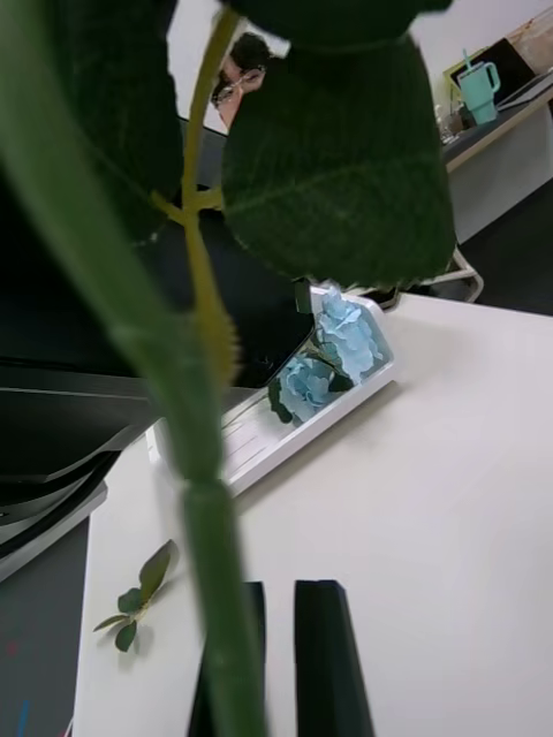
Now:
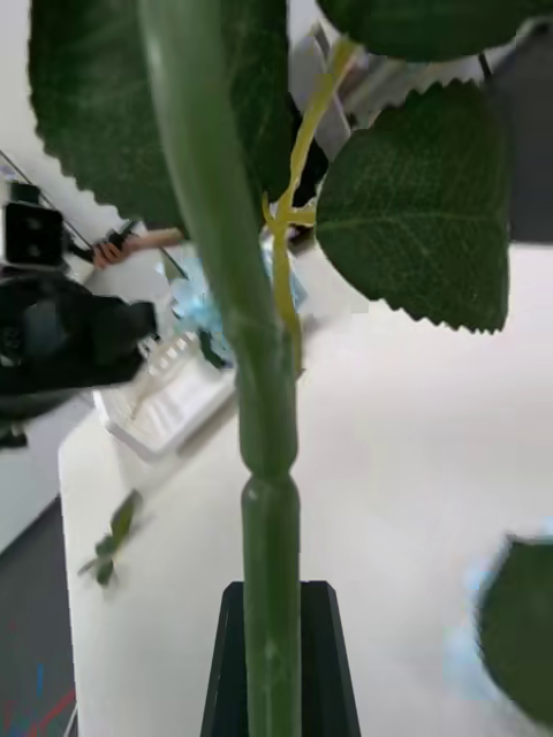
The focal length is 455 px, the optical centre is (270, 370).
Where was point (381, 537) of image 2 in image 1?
[487, 671]
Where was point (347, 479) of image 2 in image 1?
[437, 581]
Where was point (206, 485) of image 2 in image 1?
[256, 552]
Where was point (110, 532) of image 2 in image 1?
[137, 586]
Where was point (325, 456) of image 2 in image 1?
[407, 545]
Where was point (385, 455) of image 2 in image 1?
[488, 559]
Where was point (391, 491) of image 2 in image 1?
[498, 609]
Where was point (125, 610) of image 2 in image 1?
[142, 689]
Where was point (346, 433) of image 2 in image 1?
[435, 522]
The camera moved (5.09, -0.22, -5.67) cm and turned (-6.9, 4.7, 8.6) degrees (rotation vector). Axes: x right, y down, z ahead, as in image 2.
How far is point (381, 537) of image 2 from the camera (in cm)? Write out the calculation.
In image 1: (487, 671)
Lens distortion: small
With the camera's turn undone = (487, 671) rotated by (6.9, -4.7, -8.6) degrees = (465, 560)
Shift in x = 465 - 381 = 84 px
Pixels from centre = 465 - 270 = 195 px
Depth = (focal length * move right - pixels from centre * move ahead) / shift = (455 * 5.09 - 195 * (-5.67)) / 84 = (2315.95 - (-1105.65)) / 84 = 3421.6 / 84 = 40.7 cm
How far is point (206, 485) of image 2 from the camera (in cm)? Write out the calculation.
In image 1: (256, 552)
Lens distortion: small
With the camera's turn undone = (256, 552) rotated by (6.9, -4.7, -8.6) degrees = (242, 495)
Shift in x = 242 - 206 = 36 px
Pixels from centre = 242 - 270 = -28 px
Depth = (focal length * move right - pixels from centre * move ahead) / shift = (455 * 5.09 - (-28) * (-5.67)) / 36 = (2315.95 - 158.76) / 36 = 2157.19 / 36 = 59.9 cm
